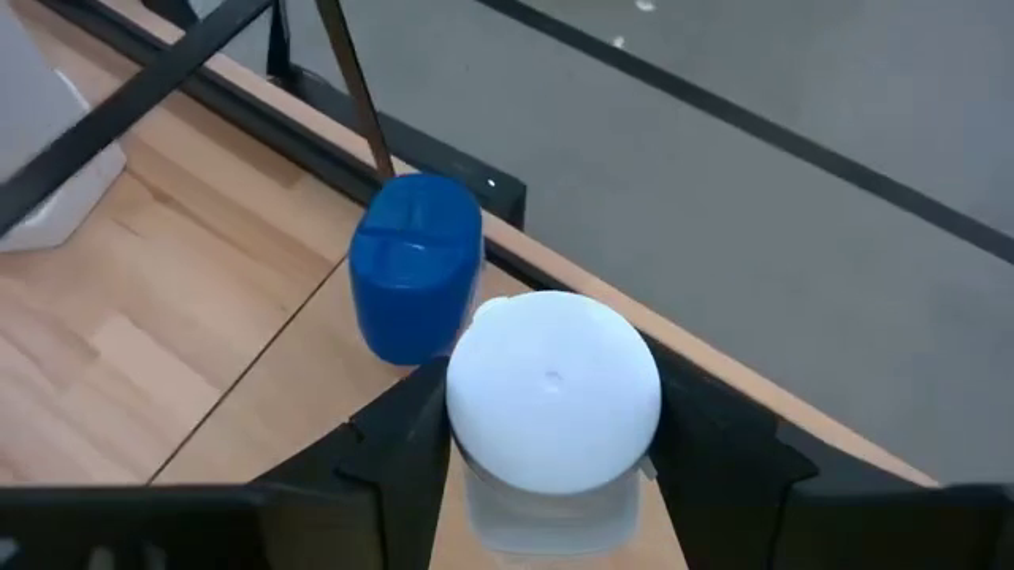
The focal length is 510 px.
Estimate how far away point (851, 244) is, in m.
1.244
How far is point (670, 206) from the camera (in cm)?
128.2
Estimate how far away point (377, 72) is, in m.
1.451
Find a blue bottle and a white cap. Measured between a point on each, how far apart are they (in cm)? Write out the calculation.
Blue bottle: pixel (417, 239), depth ≈ 16.2 cm
White cap: pixel (555, 390), depth ≈ 9.0 cm
Gap in the image plane ≈ 4.9 cm
Depth gap = 16.2 − 9.0 = 7.2 cm
Total distance = √(gap in the image plane² + depth gap²) = √(4.9² + 7.2²) = 8.7 cm
